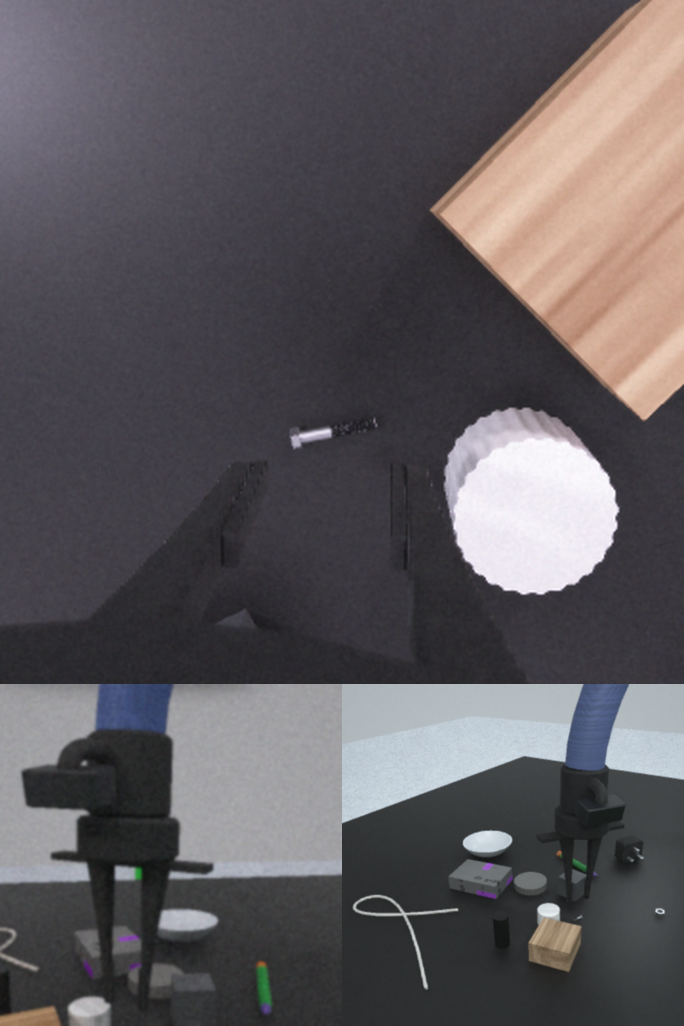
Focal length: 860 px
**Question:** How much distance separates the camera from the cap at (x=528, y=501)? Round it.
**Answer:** 0.18 metres

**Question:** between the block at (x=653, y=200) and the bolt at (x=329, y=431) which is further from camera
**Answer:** The bolt

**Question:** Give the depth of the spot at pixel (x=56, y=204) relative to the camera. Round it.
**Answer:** 0.19 metres

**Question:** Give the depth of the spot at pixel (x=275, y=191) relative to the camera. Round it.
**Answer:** 0.19 metres

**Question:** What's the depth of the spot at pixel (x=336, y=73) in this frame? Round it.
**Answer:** 0.19 metres

